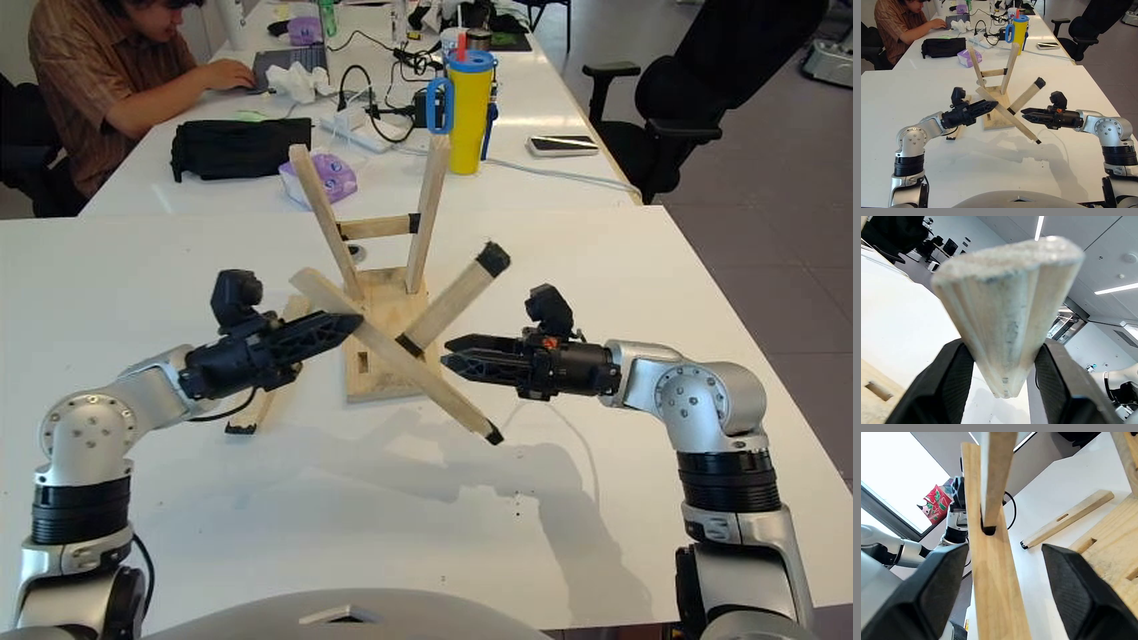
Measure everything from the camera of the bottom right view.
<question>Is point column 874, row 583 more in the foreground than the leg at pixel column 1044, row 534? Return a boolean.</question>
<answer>True</answer>
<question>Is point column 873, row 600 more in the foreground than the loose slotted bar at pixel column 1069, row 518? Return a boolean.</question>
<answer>True</answer>
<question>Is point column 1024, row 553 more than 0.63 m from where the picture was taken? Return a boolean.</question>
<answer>False</answer>
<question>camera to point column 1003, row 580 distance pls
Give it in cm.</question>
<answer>Somewhere near 9.6 cm.</answer>
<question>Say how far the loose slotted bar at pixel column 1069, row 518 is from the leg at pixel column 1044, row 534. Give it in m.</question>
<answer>Roughly 0.068 m in a straight line.</answer>
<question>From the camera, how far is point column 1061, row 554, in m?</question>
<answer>0.073 m.</answer>
